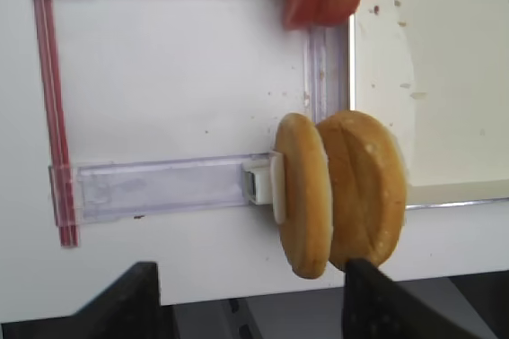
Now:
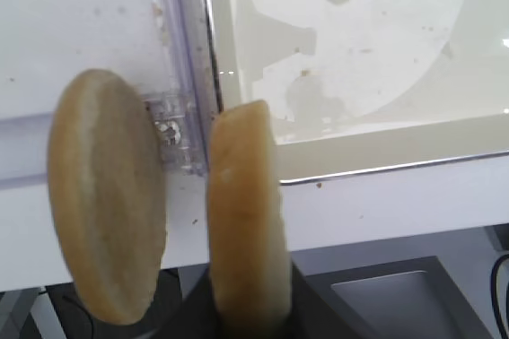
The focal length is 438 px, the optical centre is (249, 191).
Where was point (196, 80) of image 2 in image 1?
hidden
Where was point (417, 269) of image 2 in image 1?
out of view
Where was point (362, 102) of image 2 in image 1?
[430, 162]
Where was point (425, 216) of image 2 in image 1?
[476, 256]
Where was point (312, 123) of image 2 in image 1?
hidden
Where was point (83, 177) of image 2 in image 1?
[321, 152]
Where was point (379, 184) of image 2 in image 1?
[442, 226]
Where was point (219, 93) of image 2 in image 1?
hidden
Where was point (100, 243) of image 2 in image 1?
[328, 193]
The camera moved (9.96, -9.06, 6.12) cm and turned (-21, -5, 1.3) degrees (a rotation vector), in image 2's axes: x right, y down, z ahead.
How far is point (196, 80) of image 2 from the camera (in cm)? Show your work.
Same point in image 1: hidden, so can't triangulate
Depth ≈ 20.5 cm
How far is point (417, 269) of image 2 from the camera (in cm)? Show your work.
Same point in image 1: out of view, so can't triangulate
Depth ≈ 48.6 cm
